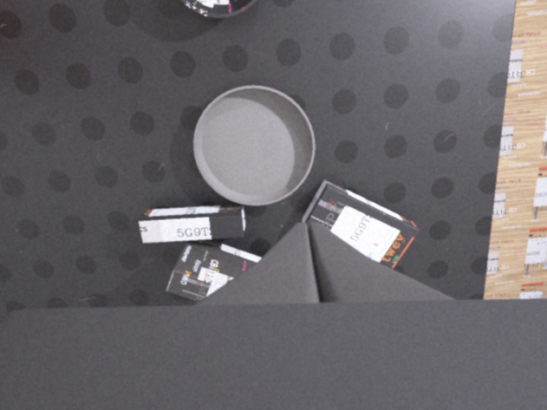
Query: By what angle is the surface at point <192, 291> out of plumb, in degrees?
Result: 90°
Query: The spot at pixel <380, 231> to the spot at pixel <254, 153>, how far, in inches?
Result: 6.4 inches
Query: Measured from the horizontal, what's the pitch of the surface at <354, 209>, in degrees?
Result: 0°
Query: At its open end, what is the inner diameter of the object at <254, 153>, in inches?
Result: 4.7 inches
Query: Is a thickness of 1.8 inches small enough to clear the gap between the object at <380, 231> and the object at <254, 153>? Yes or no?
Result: no
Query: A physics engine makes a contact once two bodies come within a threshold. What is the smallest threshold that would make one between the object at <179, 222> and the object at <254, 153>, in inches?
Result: 0.3 inches
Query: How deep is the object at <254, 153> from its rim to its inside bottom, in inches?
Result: 0.6 inches
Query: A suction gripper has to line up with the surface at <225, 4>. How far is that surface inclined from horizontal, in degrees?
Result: 45°
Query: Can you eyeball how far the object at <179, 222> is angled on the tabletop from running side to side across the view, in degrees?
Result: 4°
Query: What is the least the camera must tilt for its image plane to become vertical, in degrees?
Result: 69°
